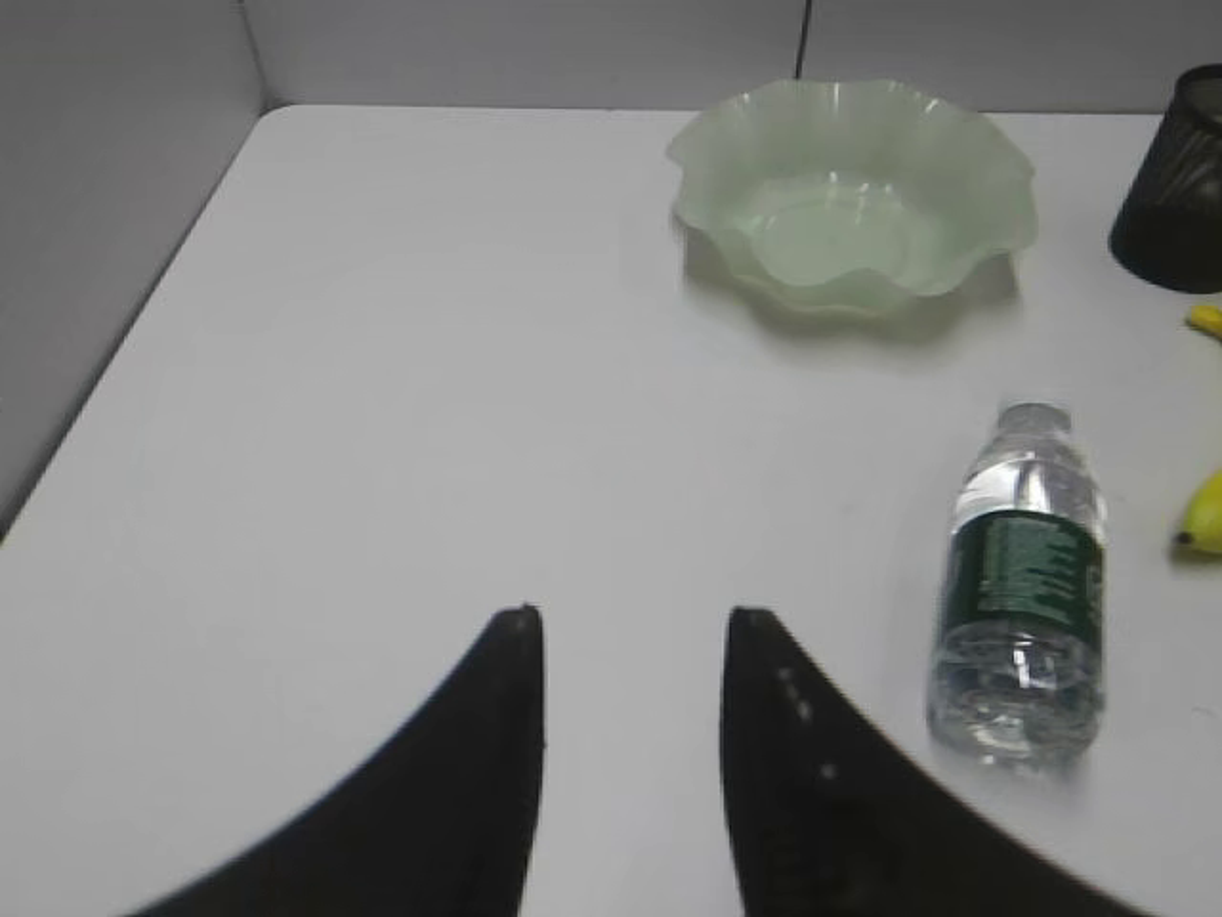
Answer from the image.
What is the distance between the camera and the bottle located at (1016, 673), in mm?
It's 339 mm away.
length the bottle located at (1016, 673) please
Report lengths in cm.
15.9 cm or so.
